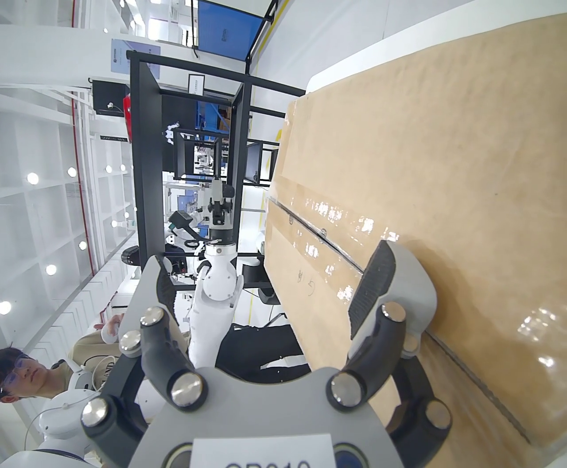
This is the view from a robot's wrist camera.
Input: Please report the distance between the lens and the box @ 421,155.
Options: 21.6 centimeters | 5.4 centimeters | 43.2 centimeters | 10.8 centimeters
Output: 10.8 centimeters
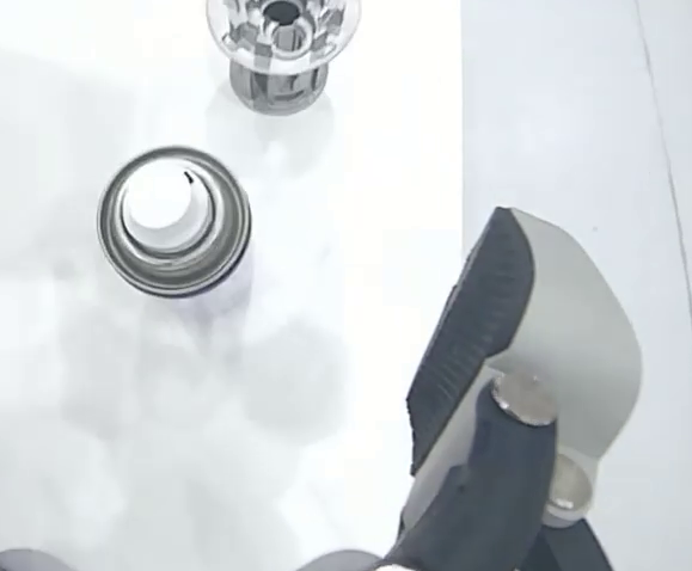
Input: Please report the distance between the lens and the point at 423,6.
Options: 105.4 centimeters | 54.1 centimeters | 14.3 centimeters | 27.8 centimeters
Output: 27.8 centimeters
